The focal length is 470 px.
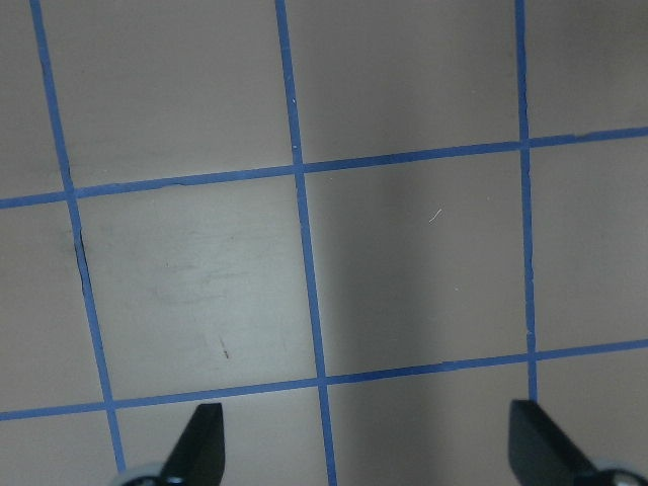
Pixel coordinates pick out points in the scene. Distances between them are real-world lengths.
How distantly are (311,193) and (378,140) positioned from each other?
90 mm

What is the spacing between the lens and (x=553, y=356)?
21.04 inches

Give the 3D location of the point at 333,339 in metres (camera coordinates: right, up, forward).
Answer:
(0.006, -0.109, 0.523)

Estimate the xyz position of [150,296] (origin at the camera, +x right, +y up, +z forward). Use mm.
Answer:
(-194, -59, 510)

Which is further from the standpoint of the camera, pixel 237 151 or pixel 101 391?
pixel 101 391

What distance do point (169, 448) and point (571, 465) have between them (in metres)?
0.524

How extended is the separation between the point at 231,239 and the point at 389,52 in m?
0.255

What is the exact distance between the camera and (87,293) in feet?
1.663

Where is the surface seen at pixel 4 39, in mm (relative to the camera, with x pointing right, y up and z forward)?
(-324, 202, 464)

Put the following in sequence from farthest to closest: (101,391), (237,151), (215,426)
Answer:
(101,391), (237,151), (215,426)

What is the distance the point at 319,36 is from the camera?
474 millimetres

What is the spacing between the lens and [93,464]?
537 mm

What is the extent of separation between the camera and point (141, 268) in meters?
0.505

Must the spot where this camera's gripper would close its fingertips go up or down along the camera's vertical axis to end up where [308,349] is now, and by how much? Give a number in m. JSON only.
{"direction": "down", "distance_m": 0.062}

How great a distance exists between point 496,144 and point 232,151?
279 mm

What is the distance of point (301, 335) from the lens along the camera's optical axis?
1.711ft

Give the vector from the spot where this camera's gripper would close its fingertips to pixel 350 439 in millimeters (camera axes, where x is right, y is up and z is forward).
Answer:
(14, -171, 382)

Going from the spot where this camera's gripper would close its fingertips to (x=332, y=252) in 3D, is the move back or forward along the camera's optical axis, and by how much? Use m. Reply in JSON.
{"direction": "forward", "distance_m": 0.348}

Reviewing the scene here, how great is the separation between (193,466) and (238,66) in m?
0.434

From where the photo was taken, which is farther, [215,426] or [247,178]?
[247,178]

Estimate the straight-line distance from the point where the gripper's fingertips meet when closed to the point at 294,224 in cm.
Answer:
35.4

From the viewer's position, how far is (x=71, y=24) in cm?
46.4

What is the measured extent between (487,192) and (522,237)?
64 mm

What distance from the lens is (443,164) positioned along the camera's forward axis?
0.498 meters

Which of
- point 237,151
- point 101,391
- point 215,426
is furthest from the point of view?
point 101,391

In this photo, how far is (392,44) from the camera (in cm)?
47.7

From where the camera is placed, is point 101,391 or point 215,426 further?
point 101,391
